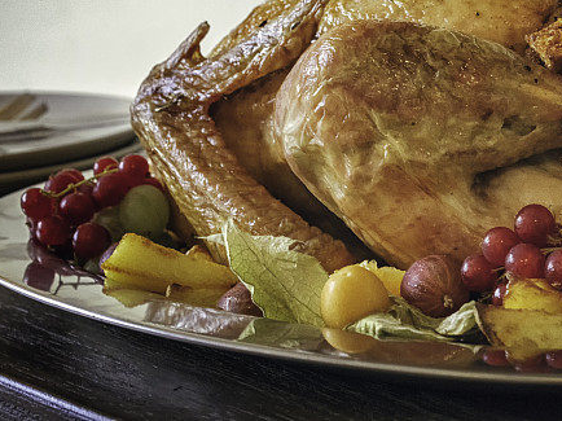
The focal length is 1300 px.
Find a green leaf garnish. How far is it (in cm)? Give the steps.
Location: (418, 323)
Opposite edges: (348, 325), (477, 321)
Span in pixels = sqrt((477 - 348)^2 + (325 - 321)^2) = 129 px
Real span ≈ 6.2 cm
Depth = focal length * real span / span in pixels = 1300 * 6.2 / 129 = 62.5 cm
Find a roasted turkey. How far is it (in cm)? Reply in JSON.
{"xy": [459, 105], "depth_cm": 71.1}
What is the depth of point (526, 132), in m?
0.723
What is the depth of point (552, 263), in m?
0.641
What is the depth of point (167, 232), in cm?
84.0
